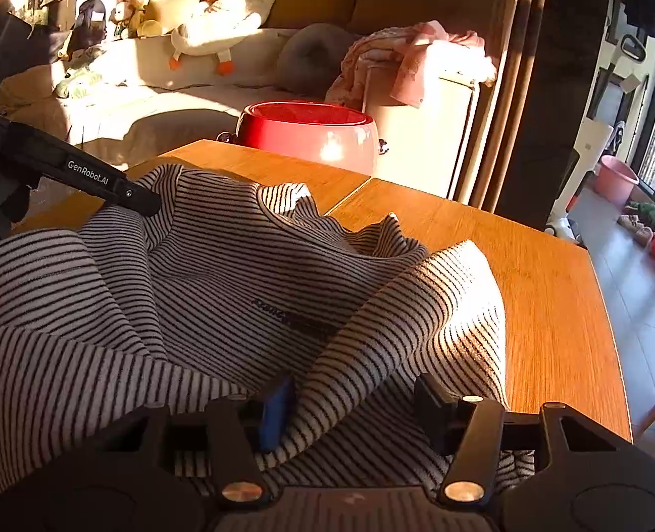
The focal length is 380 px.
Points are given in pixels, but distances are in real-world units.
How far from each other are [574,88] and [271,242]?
4.238ft

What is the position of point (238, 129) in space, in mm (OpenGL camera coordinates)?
(-149, 226, -586)

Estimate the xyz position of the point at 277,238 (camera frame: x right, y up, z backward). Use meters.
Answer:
(-0.030, 0.017, -0.227)

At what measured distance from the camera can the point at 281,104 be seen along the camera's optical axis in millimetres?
660

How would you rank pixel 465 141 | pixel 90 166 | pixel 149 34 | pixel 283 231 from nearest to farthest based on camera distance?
1. pixel 90 166
2. pixel 283 231
3. pixel 465 141
4. pixel 149 34

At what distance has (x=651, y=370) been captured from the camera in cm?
92.8

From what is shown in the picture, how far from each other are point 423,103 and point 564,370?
65.7 cm

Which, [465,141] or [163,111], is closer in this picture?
[465,141]

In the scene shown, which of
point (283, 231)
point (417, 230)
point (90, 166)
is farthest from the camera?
point (417, 230)

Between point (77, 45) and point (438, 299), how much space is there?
8.962 ft

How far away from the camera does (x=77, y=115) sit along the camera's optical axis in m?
1.176

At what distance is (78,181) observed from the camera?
6.41 inches

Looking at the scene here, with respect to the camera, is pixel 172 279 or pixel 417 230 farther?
pixel 417 230

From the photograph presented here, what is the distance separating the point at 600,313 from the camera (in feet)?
0.844

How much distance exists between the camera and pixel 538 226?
127.4cm

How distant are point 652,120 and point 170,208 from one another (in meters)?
4.101

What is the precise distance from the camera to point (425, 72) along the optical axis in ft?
2.203

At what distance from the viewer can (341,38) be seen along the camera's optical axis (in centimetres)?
121.6

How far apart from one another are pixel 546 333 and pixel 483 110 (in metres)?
0.808

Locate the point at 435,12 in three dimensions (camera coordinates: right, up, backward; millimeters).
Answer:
(413, 1041, -1235)

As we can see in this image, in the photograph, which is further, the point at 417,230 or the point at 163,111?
the point at 163,111

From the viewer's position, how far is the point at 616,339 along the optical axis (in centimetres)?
105.3

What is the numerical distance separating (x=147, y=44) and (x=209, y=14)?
42.3cm
